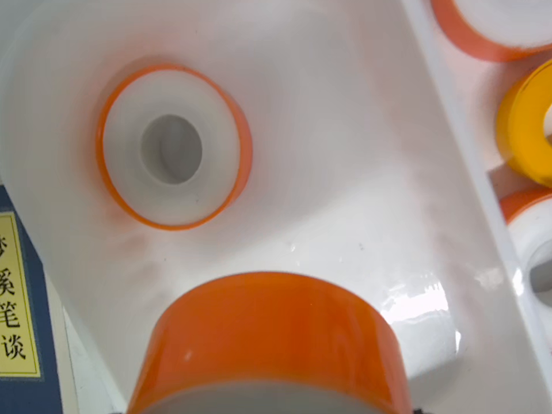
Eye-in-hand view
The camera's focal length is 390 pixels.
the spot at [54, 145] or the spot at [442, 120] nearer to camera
The spot at [442, 120].
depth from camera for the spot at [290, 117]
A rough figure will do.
8 inches.
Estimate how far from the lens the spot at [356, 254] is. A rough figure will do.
8 inches.
